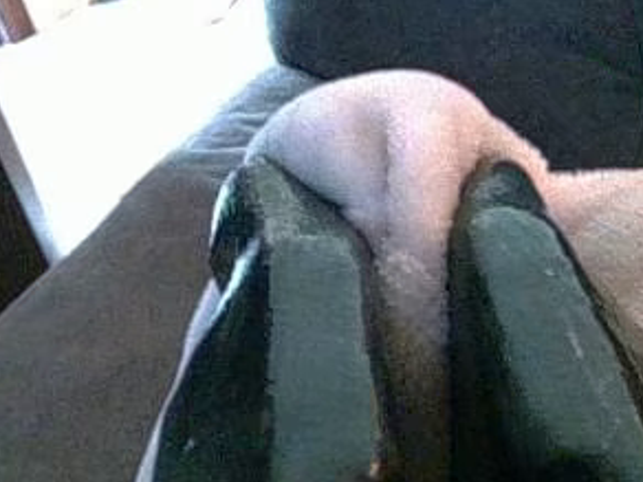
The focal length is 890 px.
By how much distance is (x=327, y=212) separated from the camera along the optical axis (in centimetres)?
8.4

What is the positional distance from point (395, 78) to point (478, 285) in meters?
0.03

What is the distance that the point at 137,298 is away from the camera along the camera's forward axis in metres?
0.48

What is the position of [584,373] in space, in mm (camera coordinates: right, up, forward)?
(18, -9, 62)

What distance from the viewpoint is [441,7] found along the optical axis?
59.8 cm

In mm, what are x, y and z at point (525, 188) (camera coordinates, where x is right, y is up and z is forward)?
(20, 6, 88)

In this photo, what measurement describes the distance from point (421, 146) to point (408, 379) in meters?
0.03

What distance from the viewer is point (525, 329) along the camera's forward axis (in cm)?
6.6

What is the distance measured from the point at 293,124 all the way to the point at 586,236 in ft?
0.11

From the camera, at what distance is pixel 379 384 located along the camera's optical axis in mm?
62

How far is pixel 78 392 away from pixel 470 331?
388 millimetres

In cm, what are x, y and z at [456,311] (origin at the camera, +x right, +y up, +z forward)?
(1.1, -0.6, 7.3)

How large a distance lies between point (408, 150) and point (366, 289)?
0.02 meters

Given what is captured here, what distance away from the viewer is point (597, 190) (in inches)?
3.85

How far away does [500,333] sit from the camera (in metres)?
0.07

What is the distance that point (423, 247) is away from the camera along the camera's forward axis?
7.9cm

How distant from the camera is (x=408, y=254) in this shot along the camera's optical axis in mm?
79
